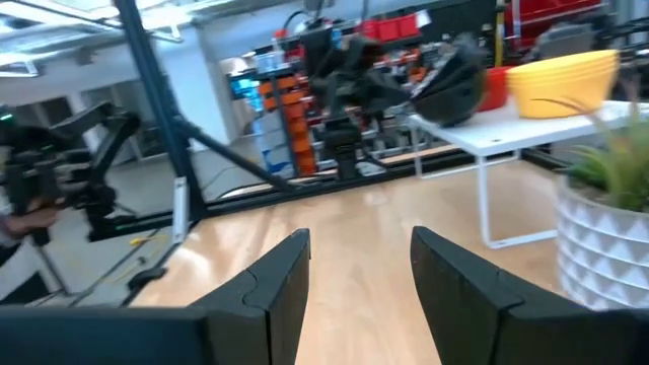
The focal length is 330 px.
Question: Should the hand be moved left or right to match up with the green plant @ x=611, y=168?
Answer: right

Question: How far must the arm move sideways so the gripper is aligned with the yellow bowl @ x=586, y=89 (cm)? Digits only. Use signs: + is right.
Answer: +30.2

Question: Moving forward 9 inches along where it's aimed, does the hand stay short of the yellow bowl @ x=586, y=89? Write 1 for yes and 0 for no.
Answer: 1

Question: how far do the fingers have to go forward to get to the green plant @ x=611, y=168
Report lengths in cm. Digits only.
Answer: 11.8

